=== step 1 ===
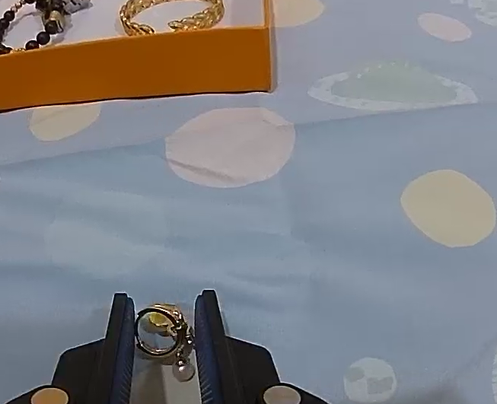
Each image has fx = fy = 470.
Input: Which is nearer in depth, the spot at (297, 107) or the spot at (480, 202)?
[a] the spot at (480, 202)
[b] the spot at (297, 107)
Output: a
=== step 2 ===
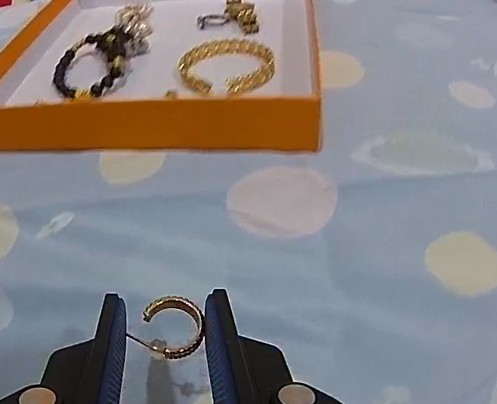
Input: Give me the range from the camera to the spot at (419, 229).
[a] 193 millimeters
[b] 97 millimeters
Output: a
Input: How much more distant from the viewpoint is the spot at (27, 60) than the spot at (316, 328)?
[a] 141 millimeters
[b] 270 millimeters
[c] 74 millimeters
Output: a
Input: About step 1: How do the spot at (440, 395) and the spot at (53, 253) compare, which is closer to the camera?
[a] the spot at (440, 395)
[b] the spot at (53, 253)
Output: a
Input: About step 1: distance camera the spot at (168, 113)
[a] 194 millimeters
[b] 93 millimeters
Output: a
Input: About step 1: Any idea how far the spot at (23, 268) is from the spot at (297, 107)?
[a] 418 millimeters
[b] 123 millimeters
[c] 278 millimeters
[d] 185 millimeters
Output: b
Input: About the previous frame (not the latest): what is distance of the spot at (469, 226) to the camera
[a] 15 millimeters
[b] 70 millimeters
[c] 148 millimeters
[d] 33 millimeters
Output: c
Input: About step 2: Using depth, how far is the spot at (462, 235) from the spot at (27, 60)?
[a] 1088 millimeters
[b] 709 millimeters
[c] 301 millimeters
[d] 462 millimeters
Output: c
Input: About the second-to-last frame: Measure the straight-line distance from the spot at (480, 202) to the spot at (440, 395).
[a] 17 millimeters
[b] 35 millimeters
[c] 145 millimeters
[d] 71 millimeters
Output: d
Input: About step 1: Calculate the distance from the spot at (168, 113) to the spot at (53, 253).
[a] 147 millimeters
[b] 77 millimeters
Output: b
